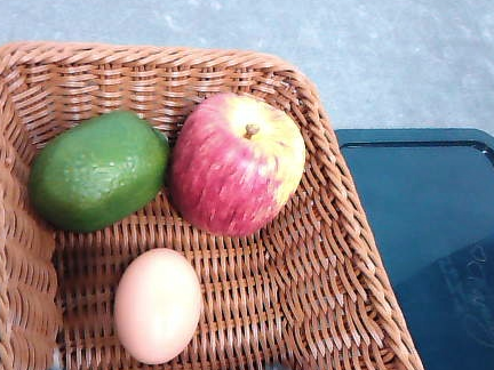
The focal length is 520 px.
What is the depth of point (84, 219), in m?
0.264
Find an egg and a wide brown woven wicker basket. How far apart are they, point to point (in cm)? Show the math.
Egg: pixel (159, 290), depth ≈ 25.1 cm
Wide brown woven wicker basket: pixel (299, 296), depth ≈ 29.6 cm
Offset in the image plane ≈ 7.9 cm
Depth offset = 29.6 - 25.1 = 4.5 cm
Straight-line distance = √(offset in the image plane² + depth offset²) = √(7.9² + 4.5²) = 9.1 cm
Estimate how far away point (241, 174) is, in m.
0.257
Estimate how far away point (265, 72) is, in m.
0.315
